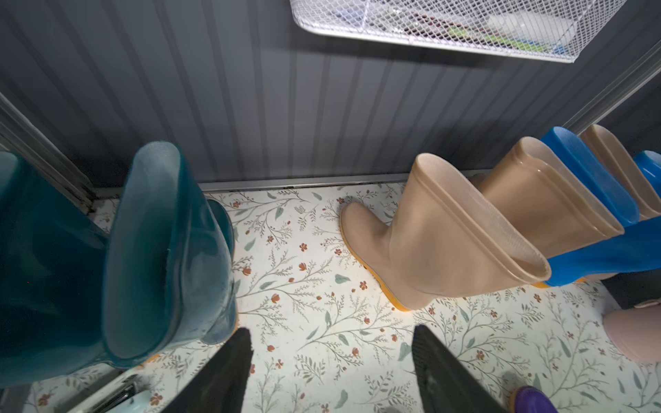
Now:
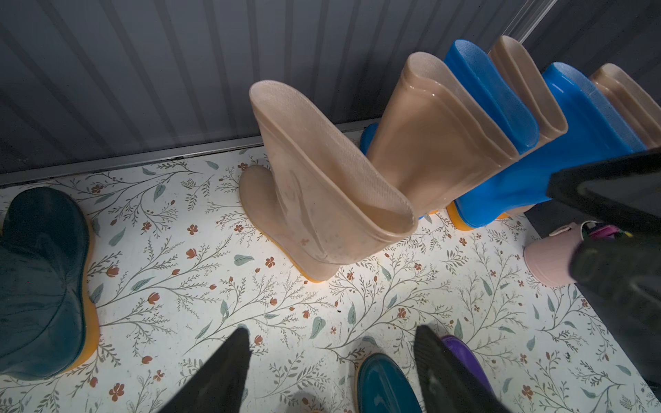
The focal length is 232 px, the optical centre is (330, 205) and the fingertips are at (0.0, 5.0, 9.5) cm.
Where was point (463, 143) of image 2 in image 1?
[567, 212]
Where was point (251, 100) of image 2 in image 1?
[416, 165]
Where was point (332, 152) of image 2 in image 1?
[471, 209]
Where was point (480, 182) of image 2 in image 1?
[580, 246]
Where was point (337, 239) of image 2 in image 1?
[464, 274]
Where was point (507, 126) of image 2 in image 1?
[609, 203]
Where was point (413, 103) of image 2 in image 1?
[520, 175]
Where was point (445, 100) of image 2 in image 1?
[549, 175]
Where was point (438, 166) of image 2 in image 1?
[539, 228]
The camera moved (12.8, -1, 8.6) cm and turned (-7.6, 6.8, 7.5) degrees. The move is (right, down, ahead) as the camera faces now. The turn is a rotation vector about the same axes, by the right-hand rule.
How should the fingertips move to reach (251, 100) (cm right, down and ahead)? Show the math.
Match in image 1: (416, 165)
Lens distortion: small
With the camera's turn undone = (416, 165) rotated by (7.6, -6.8, -7.5) degrees = (380, 125)
Shift in x = 380 - 251 = 129 px
Pixels from centre = 380 - 330 = 50 px
Depth = (focal length * move right - pixels from centre * move ahead) / shift = (232 * 12.8 - 50 * 8.6) / 129 = (2969.6 - 430) / 129 = 2539.6 / 129 = 19.7 cm
Right of the camera ≈ -6.7 cm
Down from the camera ≈ -8.4 cm
Offset = (right, down, depth) - fingertips = (-6.7, -8.4, 19.7) - (0.0, 5.0, 9.5) = (-6.7, -13.4, 10.2) cm
Between the fingers? no
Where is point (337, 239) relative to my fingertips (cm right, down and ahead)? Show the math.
Match in image 1: (464, 274)
Lens distortion: small
With the camera's turn undone = (464, 274) rotated by (7.6, -6.8, -7.5) degrees = (432, 224)
Shift in x = 432 - 337 = 95 px
Pixels from centre = 432 - 330 = 102 px
Depth = (focal length * move right - pixels from centre * move ahead) / shift = (232 * 12.8 - 102 * 8.6) / 95 = (2969.6 - 877.2) / 95 = 2092.4 / 95 = 22.0 cm
Right of the camera ≈ 0.7 cm
Down from the camera ≈ 3.0 cm
Offset = (right, down, depth) - fingertips = (0.7, 3.0, 22.0) - (0.0, 5.0, 9.5) = (0.7, -2.0, 12.5) cm
Between the fingers? no
